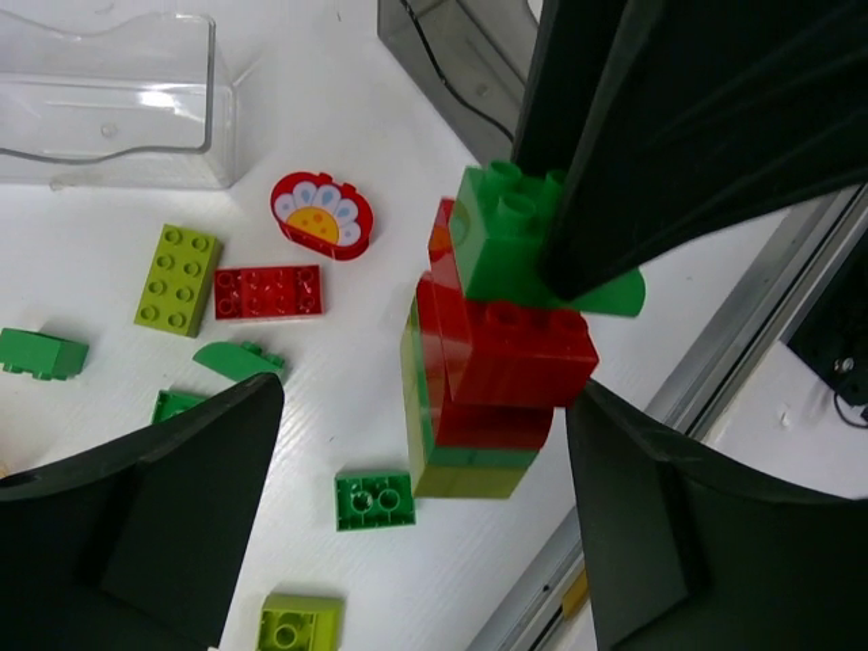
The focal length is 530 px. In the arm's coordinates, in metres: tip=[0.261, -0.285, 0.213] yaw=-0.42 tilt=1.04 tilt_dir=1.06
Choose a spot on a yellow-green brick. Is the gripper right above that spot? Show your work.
Yellow-green brick: pixel (176, 290)
Going straight down, the gripper lands at: (410, 390)
Error right in the picture ≈ -0.123 m
Error up in the picture ≈ 0.064 m
Picture right, in the arm's axes = (cos(yaw), sin(yaw)) = (cos(-0.42), sin(-0.42)) = (0.913, -0.408)
Picture up, in the arm's axes = (-sin(yaw), cos(yaw)) = (0.408, 0.913)
Move = error right * picture right + error up * picture up = -0.123 * (0.913, -0.408) + 0.064 * (0.408, 0.913) = (-0.086, 0.109) m
Goal = tip + move = (0.261, -0.285) + (-0.086, 0.109) = (0.175, -0.176) m
Length of the move = sqrt((-0.086)^2 + 0.109^2) = 0.139 m
Lined up (within 0.02 m)? 0.139 >= 0.02, so no
